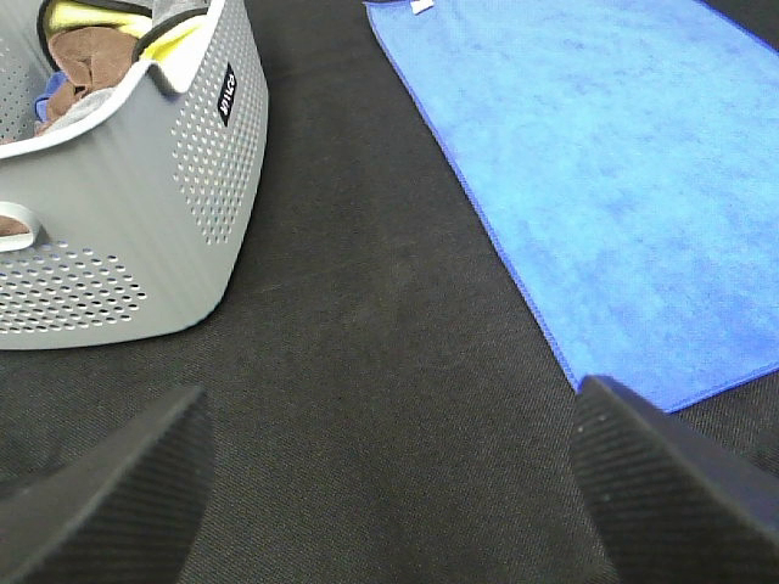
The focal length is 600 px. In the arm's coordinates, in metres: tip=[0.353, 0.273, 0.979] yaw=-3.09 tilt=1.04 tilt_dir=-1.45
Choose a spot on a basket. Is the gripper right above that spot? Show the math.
Basket: pixel (130, 197)
Going straight down, the gripper lands: below the image
Gap right in the image ~ -0.157 m
Gap up in the image ~ 0.196 m
Image right, in the arm's axes = (cos(yaw), sin(yaw)) = (cos(-3.09), sin(-3.09)) = (-0.999, -0.052)
Image up, in the arm's axes = (-sin(yaw), cos(yaw)) = (0.052, -0.999)
Move = gap right * image right + gap up * image up = -0.157 * (-0.999, -0.052) + 0.196 * (0.052, -0.999) = (0.167, -0.188) m
New position = tip + move = (0.353, 0.273) + (0.167, -0.188) = (0.520, 0.085) m
Length of the move = sqrt(0.167**2 + (-0.188)**2) = 0.251 m
Lined up (within 0.02 m)? 0.251 >= 0.02, so no
